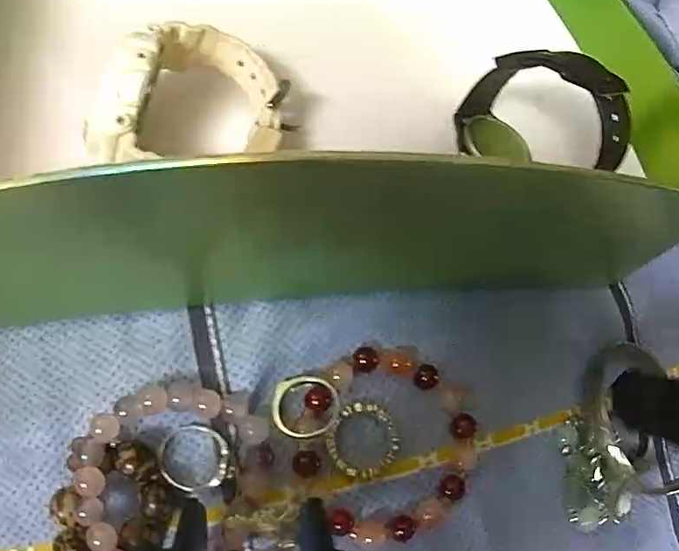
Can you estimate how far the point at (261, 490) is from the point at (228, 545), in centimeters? 1.7 cm
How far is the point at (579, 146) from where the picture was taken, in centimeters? 22.3 cm
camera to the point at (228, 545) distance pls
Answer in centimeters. 12.5 cm
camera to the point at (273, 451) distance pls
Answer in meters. 0.140 m
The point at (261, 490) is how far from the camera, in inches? 5.3 in
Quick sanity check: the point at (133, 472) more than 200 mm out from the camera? No
